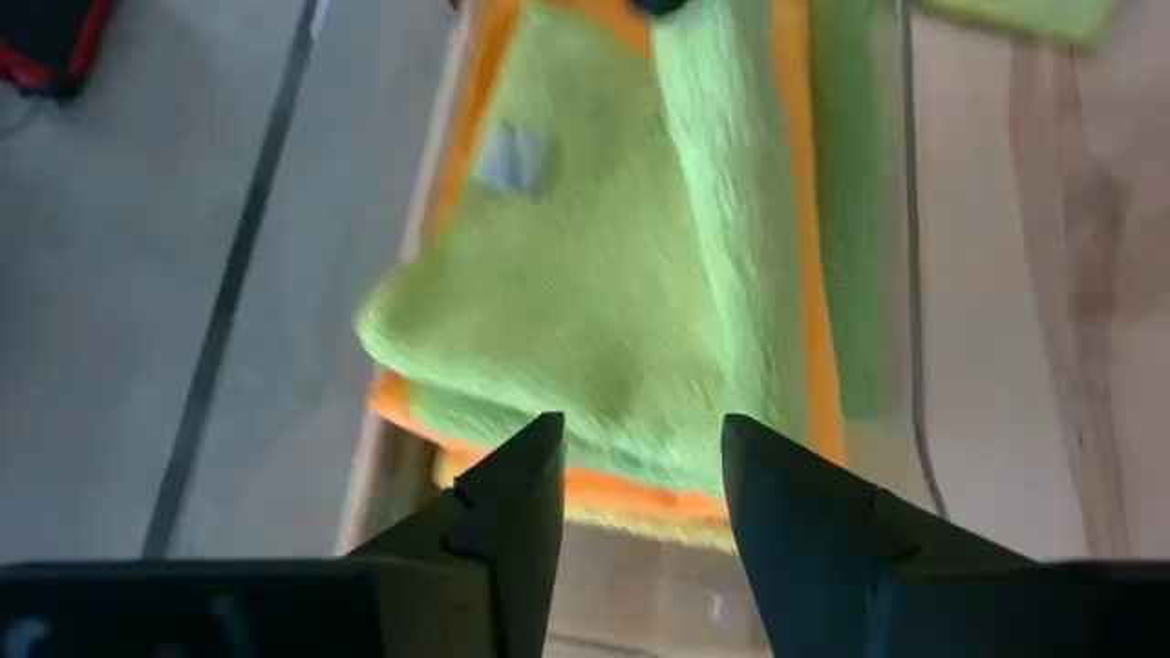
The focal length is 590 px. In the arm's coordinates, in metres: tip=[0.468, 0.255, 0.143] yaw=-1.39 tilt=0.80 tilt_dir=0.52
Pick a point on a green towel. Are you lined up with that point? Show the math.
Green towel: pixel (598, 300)
Spot straight below the gripper: (679, 468)
Error right in the picture: about -0.024 m
Error up in the picture: about 0.053 m
Picture right, in the arm's axes = (cos(yaw), sin(yaw)) = (cos(-1.39), sin(-1.39)) = (0.180, -0.984)
Picture up, in the arm's axes = (-sin(yaw), cos(yaw)) = (0.984, 0.180)
Move = error right * picture right + error up * picture up = -0.024 * (0.180, -0.984) + 0.053 * (0.984, 0.180) = (0.048, 0.033) m
Target = tip + move = (0.468, 0.255) + (0.048, 0.033) = (0.516, 0.288) m
Length of the move = sqrt(0.048^2 + 0.033^2) = 0.058 m
Lined up (within 0.02 m)? 0.058 >= 0.02, so no
